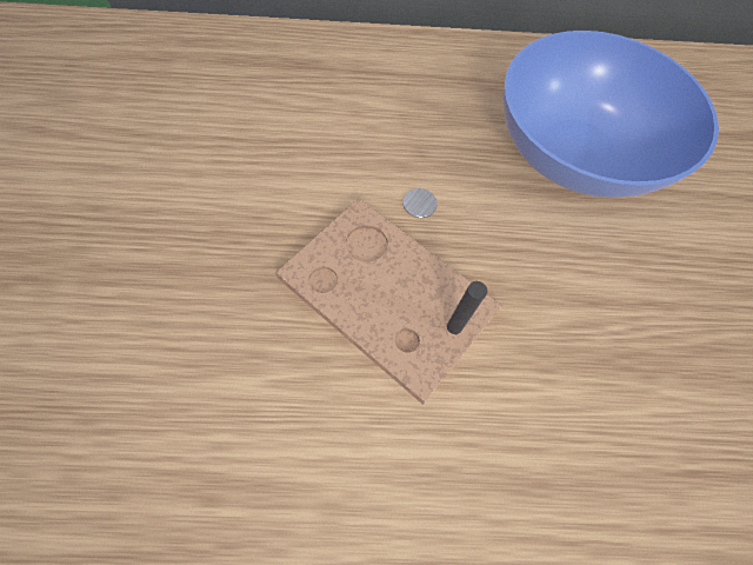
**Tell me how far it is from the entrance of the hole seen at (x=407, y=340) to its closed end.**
0.2 inches

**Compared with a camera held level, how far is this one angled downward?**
65 deg

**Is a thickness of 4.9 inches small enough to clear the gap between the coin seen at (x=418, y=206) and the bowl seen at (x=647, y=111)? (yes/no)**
No

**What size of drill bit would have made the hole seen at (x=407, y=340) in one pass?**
0.6 inches

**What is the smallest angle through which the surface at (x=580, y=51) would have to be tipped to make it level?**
69 deg

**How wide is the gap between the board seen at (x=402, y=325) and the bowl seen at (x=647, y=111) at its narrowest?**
3.6 inches

